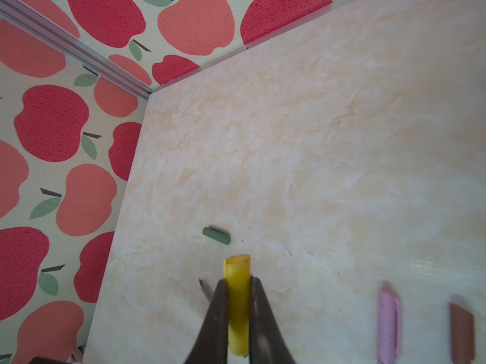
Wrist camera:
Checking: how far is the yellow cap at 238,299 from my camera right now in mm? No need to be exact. 88 mm.
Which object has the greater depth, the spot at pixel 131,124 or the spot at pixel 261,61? The spot at pixel 131,124.
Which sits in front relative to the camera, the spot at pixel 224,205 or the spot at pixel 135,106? The spot at pixel 224,205.
